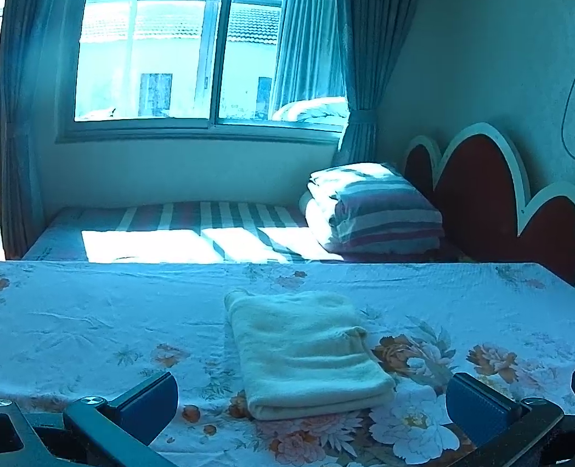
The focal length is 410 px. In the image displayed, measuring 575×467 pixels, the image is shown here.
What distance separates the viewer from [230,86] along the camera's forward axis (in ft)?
7.199

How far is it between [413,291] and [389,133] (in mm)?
1634

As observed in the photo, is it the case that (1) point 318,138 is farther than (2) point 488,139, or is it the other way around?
(1) point 318,138

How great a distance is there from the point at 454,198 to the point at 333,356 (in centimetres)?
153.0

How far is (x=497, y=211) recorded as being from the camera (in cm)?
155.9

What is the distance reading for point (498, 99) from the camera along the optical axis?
1.598 meters

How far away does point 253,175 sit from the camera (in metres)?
2.232

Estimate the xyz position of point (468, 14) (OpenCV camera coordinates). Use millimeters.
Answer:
(879, -1134, 1721)

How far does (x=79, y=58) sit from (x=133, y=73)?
33.2cm

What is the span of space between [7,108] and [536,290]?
2.288 metres

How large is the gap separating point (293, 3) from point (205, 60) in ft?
1.959

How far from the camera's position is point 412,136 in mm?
2248

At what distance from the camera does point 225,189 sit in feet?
7.263

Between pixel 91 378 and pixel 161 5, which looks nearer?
pixel 91 378

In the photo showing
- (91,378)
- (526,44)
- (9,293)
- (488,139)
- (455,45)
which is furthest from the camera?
(455,45)

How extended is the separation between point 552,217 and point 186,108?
6.144ft

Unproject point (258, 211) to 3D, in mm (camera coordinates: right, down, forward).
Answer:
(-150, -115, 2152)

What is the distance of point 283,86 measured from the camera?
2.287m

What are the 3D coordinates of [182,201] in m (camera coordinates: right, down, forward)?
(-0.562, -0.177, 2.171)

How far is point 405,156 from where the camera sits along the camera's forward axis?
2300 mm

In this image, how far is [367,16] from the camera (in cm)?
199.4

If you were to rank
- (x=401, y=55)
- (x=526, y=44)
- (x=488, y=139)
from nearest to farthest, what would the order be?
(x=526, y=44) → (x=488, y=139) → (x=401, y=55)
